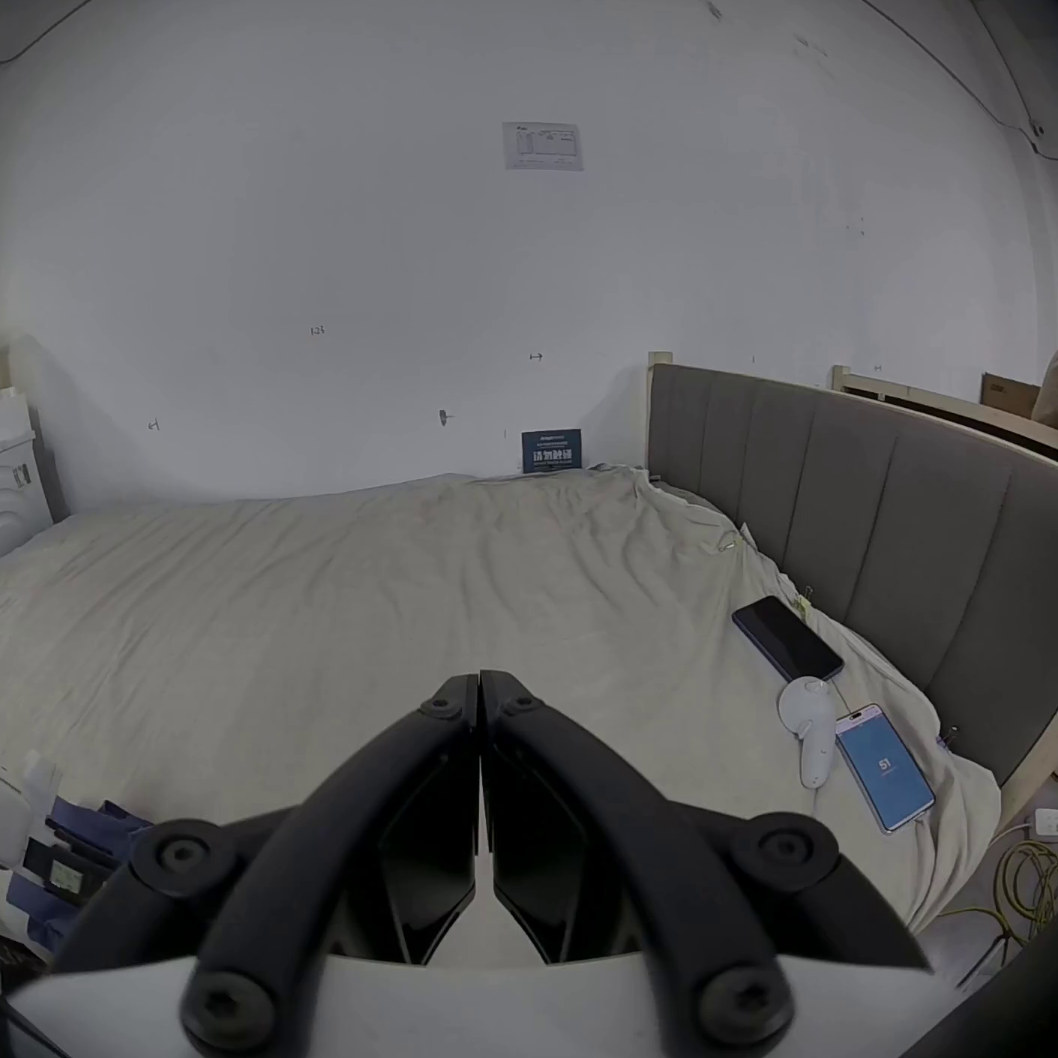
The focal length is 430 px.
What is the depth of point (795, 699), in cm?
34.5
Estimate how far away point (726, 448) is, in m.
0.74
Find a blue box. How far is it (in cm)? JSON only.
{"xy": [543, 449], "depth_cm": 124.4}
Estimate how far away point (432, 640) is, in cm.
54.0
